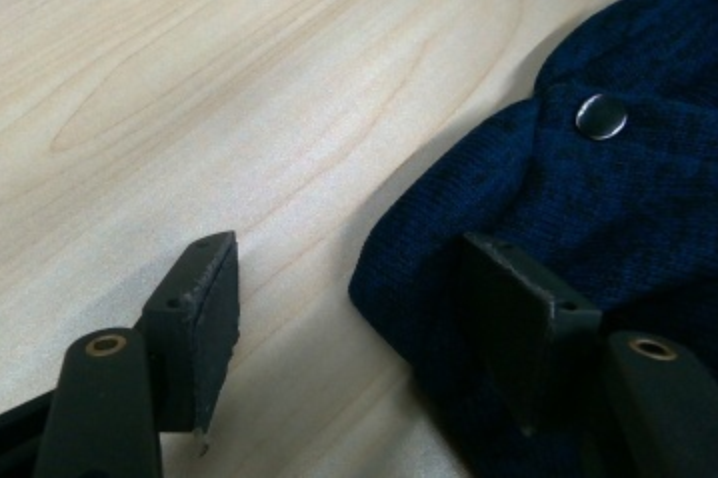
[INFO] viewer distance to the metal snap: 10 centimeters
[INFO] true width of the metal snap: 1 centimeter
